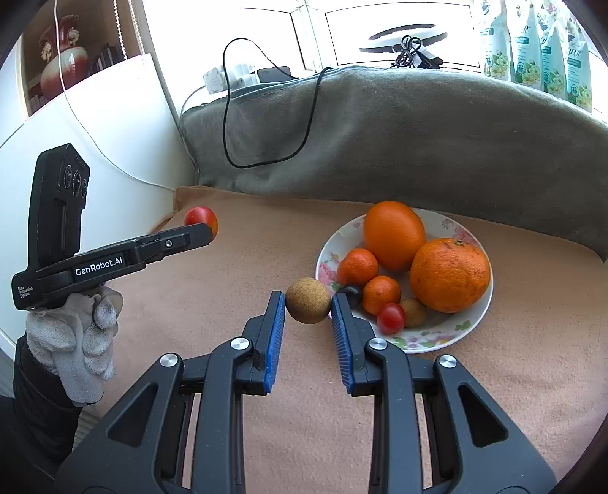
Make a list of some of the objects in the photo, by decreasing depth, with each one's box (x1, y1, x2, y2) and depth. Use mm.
white power adapter: [203, 63, 260, 94], 310 mm
orange fruit: [363, 201, 426, 272], 206 mm
orange fruit: [337, 248, 379, 286], 200 mm
dark round fruit: [337, 285, 363, 309], 189 mm
orange fruit: [362, 276, 401, 315], 185 mm
floral white plate: [315, 209, 493, 353], 158 mm
orange fruit: [409, 238, 491, 313], 143 mm

